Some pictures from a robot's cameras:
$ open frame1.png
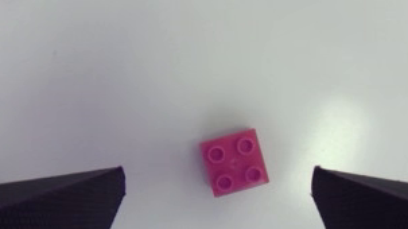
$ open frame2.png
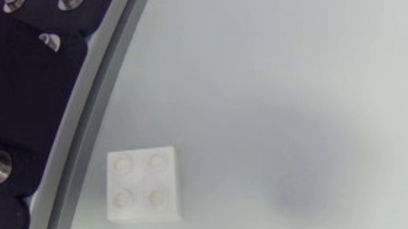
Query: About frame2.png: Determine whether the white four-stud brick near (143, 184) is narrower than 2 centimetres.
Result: No.
